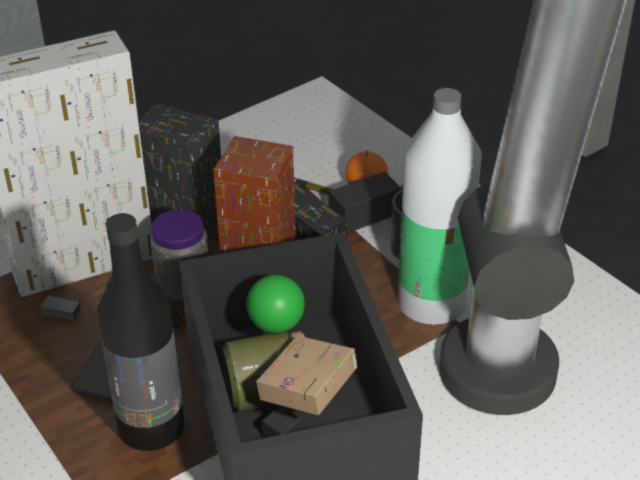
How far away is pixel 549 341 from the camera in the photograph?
1403 millimetres

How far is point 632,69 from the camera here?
9.984 feet

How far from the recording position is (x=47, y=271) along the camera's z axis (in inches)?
59.39

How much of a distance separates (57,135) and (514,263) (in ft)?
1.834

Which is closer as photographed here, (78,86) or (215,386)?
(215,386)

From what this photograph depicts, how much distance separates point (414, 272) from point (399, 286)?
0.182ft

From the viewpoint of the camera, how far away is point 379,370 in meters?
1.306

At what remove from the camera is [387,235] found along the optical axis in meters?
1.607

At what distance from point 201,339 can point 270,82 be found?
5.880ft

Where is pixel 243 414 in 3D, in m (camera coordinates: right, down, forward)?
(-0.088, 0.201, 1.360)

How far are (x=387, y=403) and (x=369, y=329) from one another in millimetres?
85

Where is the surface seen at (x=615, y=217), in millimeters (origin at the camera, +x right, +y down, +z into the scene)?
(648, -49, 2587)

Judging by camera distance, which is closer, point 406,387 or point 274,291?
point 406,387

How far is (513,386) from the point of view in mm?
1349

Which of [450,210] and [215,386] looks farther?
[450,210]

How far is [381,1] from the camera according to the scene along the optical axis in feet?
10.892

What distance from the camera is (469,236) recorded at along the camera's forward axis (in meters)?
1.274
